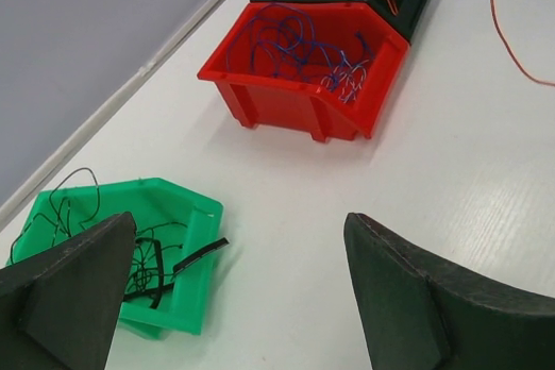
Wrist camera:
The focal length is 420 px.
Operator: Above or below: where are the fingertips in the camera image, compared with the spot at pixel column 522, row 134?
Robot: below
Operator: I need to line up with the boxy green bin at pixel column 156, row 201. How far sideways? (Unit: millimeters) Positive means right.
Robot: -84
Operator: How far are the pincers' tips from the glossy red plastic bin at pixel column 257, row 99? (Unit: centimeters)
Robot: 28.9
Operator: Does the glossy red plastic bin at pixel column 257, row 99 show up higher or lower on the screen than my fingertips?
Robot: higher
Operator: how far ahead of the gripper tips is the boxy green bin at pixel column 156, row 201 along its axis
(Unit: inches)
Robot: 5.6
